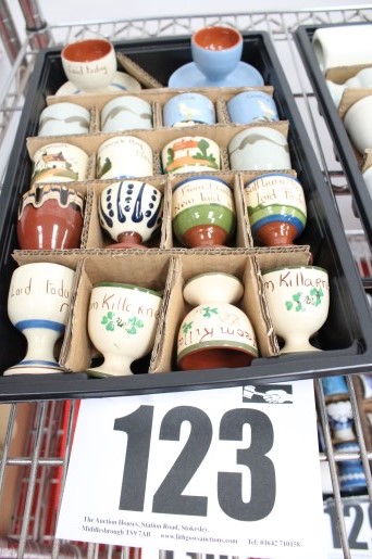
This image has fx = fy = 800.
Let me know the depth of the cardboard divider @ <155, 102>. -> Around 70.3cm.
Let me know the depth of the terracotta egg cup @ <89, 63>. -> Around 67.6cm.
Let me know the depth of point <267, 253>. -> Around 54.3cm.
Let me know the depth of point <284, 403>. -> Around 50.9cm.
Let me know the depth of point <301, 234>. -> Around 60.1cm.
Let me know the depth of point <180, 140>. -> Around 64.1cm.
